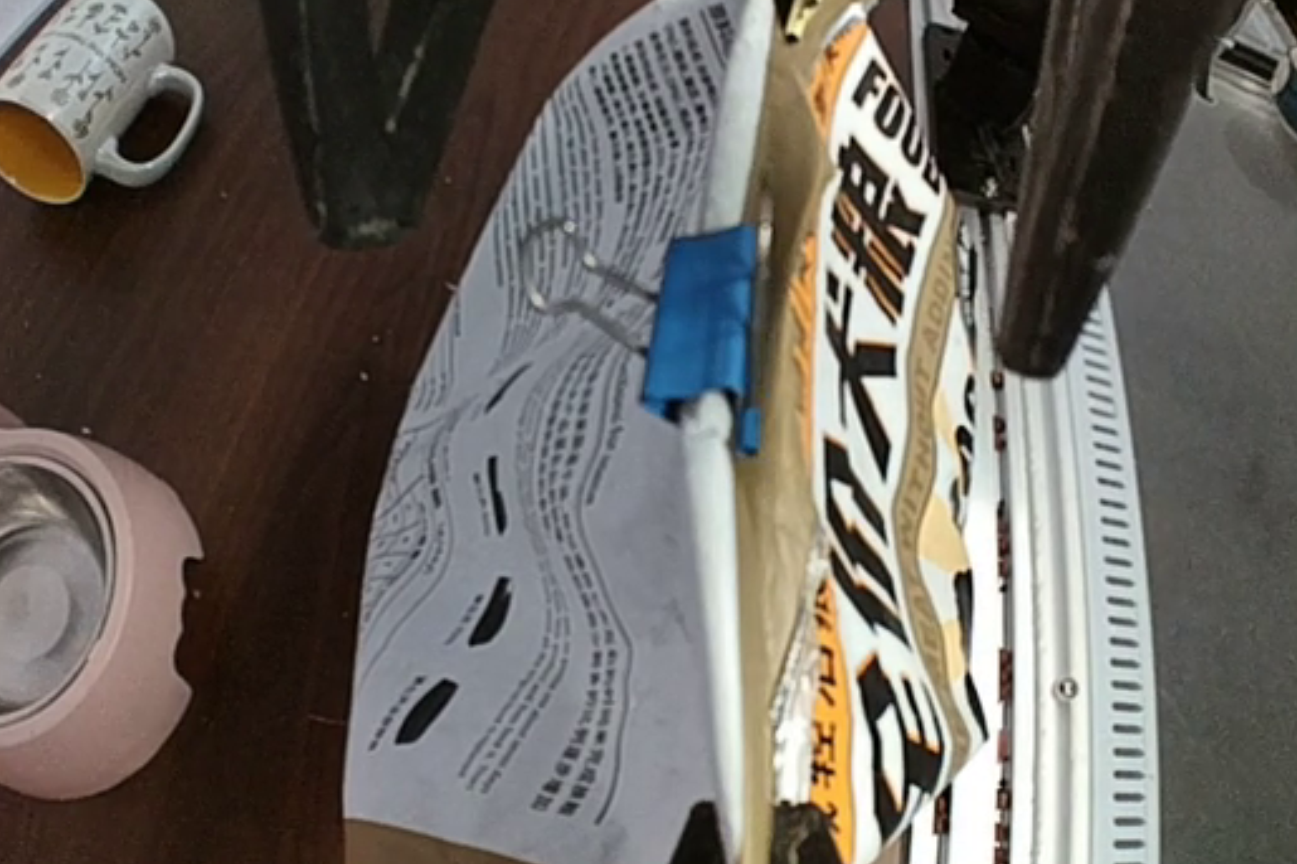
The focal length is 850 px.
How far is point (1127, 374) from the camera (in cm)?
47.2
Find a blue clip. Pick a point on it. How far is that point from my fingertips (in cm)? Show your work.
Where the fingertips would meet: pixel (755, 844), depth ≈ 9.3 cm
Blue clip: pixel (701, 351), depth ≈ 9.6 cm
Forward = object depth − fingertip depth = 9.6 − 9.3 = 0.3 cm
Right of the fingertips ≈ -0.6 cm
Down from the fingertips ≈ -5.9 cm
Total distance = √(forward² + right² + down²) = √(0.3² + (-0.6)² + (-5.9)²) = 5.9 cm
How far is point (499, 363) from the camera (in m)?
0.220
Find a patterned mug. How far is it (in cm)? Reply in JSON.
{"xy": [79, 86], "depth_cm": 34.7}
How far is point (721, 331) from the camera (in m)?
0.097
